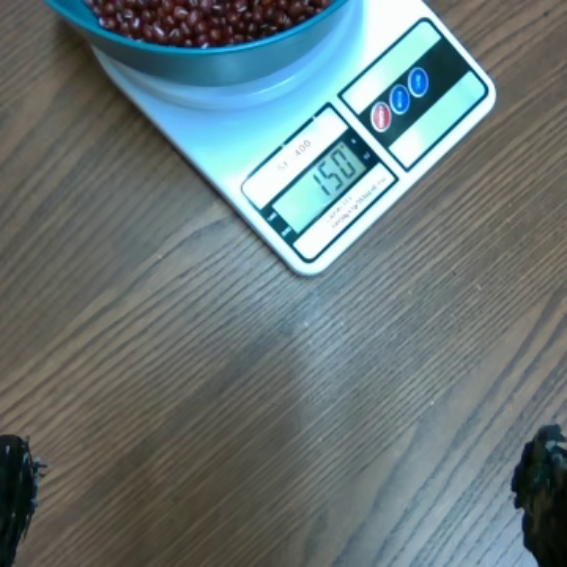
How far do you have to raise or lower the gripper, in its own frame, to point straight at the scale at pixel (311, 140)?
up: 0.9 in
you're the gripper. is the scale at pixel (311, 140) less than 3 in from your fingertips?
nope
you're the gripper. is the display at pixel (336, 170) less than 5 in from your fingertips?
nope
